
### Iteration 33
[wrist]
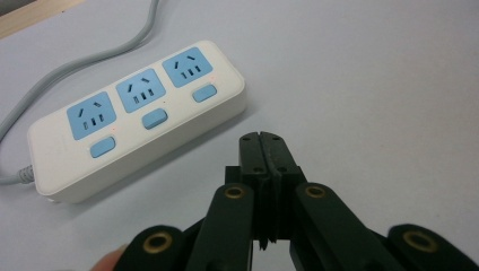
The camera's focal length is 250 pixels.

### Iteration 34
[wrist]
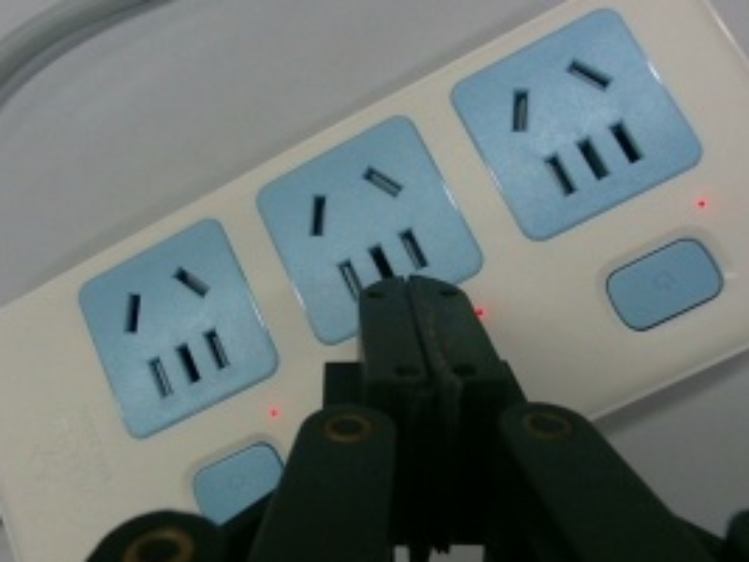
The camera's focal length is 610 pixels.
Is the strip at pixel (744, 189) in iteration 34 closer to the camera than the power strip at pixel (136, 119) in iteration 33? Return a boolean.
True
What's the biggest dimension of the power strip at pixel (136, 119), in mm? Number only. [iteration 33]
167
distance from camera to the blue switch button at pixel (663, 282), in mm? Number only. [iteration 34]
105
